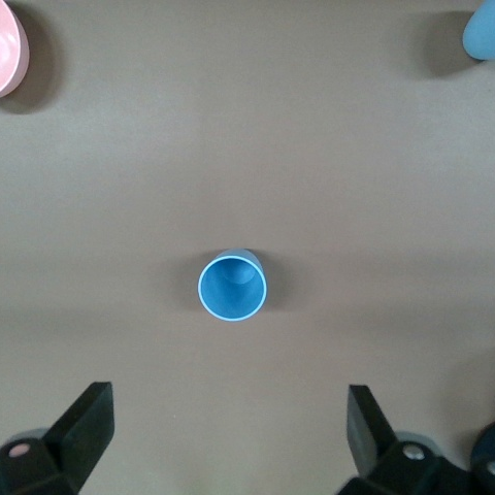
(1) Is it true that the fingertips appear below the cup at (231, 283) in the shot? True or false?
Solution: True
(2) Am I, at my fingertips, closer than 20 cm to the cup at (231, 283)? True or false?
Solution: False
